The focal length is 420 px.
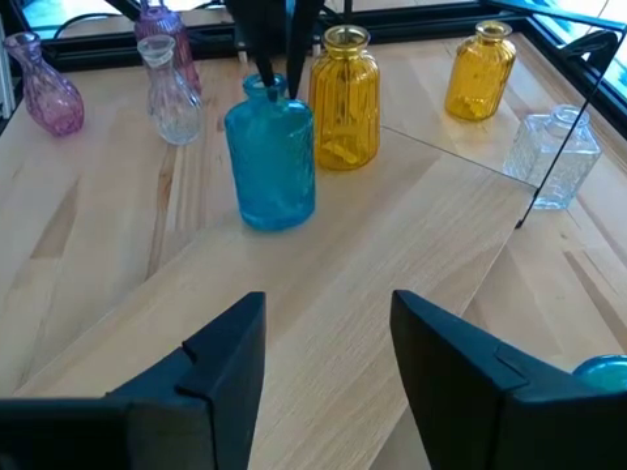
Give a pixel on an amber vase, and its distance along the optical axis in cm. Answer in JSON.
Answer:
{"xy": [345, 97], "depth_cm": 33.6}

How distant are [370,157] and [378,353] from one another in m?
0.183

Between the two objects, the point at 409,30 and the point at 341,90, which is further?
the point at 409,30

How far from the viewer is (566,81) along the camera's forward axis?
21.99 inches

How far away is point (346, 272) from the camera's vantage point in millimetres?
316

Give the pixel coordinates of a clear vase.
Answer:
[547, 156]

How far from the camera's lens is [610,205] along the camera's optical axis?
1.369 feet

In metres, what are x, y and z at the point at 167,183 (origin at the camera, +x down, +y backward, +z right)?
(-0.055, -0.445, -0.155)

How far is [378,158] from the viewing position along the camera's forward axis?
397 mm

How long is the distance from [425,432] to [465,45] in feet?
1.576

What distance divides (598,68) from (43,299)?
0.679 meters

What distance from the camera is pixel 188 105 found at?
1.507ft

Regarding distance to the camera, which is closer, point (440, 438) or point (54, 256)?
point (440, 438)

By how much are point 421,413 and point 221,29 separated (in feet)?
2.223

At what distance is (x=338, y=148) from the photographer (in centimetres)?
36.9

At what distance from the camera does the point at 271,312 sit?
0.294m

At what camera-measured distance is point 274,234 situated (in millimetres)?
340

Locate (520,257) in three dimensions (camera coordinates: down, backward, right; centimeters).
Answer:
(2.0, -37.8, 17.9)

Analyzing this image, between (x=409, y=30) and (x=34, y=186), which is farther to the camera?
(x=409, y=30)
